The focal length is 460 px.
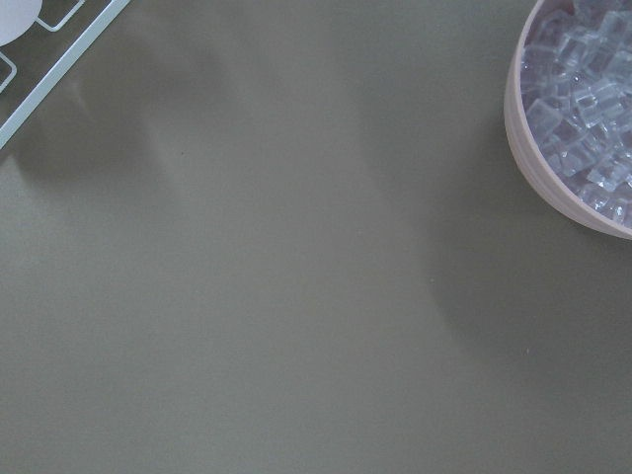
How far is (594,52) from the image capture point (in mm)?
317

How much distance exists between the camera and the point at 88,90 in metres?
0.393

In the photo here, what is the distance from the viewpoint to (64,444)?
0.362 m

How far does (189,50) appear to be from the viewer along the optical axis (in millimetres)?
393

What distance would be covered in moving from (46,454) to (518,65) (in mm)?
447

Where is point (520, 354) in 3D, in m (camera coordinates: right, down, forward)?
(0.159, 0.089, 0.358)

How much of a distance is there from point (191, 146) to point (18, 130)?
5.95 inches

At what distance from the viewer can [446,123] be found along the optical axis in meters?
0.380

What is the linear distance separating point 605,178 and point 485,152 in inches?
3.54

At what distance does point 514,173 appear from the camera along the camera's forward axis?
0.373m

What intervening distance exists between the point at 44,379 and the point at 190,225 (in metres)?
0.169

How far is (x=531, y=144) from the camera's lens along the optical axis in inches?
11.08

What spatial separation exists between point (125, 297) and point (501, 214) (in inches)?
12.24

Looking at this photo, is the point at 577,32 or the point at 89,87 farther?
the point at 89,87

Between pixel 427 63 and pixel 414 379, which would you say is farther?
pixel 427 63

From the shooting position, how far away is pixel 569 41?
0.316 meters

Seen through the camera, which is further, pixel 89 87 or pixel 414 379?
pixel 89 87

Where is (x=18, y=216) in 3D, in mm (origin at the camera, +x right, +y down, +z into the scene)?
(-250, -19, 383)

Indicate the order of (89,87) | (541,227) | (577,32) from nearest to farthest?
(577,32)
(541,227)
(89,87)

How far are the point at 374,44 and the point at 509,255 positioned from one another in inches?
8.14

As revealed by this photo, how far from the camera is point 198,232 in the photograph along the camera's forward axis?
377 millimetres

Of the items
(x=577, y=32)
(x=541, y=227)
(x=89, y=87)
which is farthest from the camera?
(x=89, y=87)

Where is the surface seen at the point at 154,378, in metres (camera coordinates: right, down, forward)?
(-0.129, 0.111, 0.366)
